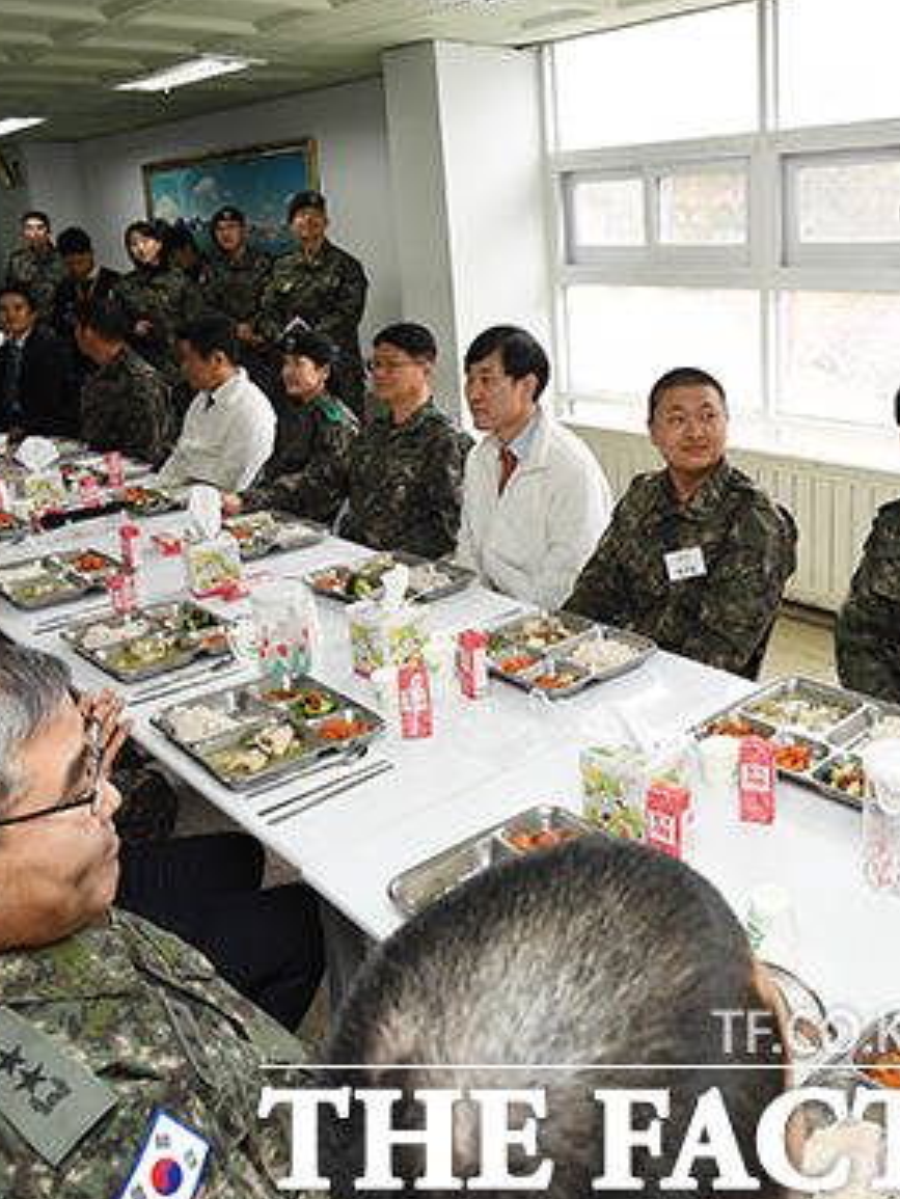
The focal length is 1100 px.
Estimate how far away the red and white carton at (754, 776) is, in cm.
183.4
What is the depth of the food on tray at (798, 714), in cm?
222.8
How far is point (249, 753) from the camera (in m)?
2.19
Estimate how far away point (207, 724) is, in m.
2.31
